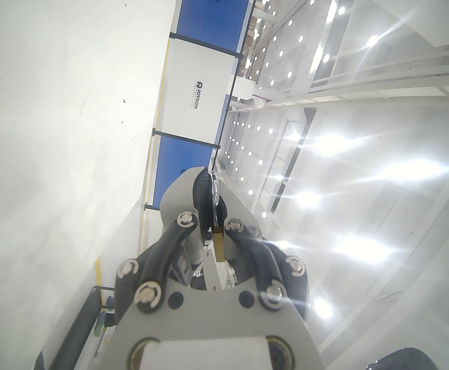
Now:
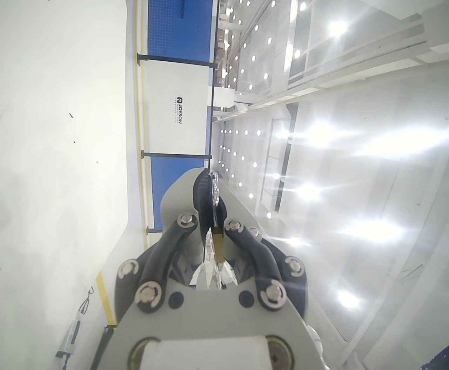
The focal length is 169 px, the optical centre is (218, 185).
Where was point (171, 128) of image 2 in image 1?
[185, 111]
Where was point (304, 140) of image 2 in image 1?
[314, 147]
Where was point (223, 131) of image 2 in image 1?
[236, 122]
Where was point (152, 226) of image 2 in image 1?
[151, 203]
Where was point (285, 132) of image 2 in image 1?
[296, 136]
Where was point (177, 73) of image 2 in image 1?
[201, 57]
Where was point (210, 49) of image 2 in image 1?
[239, 39]
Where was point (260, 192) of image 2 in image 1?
[259, 190]
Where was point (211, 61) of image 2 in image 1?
[238, 51]
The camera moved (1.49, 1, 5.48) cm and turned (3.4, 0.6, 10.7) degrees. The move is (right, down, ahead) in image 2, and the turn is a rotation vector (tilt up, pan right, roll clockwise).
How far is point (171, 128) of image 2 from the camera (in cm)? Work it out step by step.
Same point in image 1: (185, 111)
Lens distortion: small
With the camera's turn undone = (185, 111) rotated by (-3.4, -0.6, -10.7) degrees = (172, 130)
Disparity in y = 130 - 128 = 2 px, too small to triangulate
Depth by eye: about 276.3 cm
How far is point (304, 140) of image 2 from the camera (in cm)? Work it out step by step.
Same point in image 1: (314, 147)
Lens distortion: small
With the camera's turn undone = (314, 147) rotated by (-3.4, -0.6, -10.7) degrees = (303, 141)
Disparity in x = 303 - 304 = -1 px, too small to triangulate
Depth by eye: about 448.7 cm
